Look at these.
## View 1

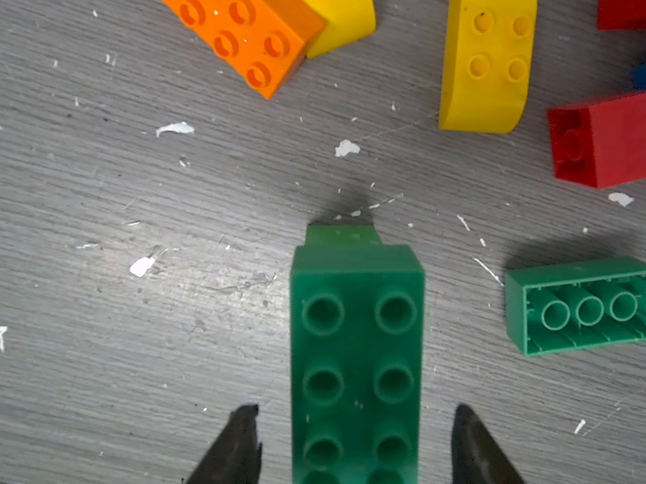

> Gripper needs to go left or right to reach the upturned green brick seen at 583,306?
right
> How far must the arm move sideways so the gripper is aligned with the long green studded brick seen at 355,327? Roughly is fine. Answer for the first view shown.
left by 2 millimeters
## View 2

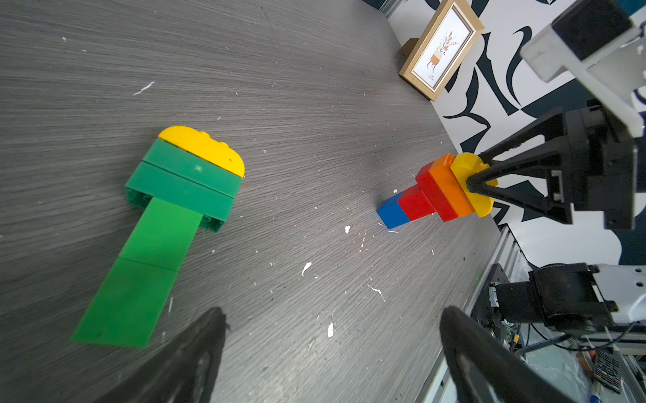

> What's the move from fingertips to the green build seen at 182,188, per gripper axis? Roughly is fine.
left by 103 millimeters, up by 20 millimeters, forward by 80 millimeters
